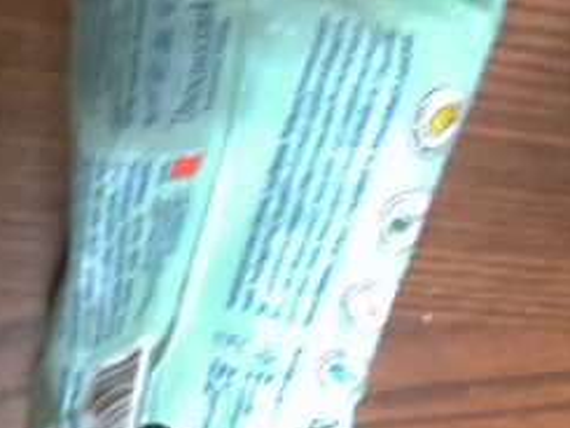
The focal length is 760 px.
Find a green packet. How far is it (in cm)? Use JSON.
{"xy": [279, 64], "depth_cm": 12.1}
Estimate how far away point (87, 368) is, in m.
0.15
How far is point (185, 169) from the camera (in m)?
0.13
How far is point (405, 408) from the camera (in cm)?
19.2
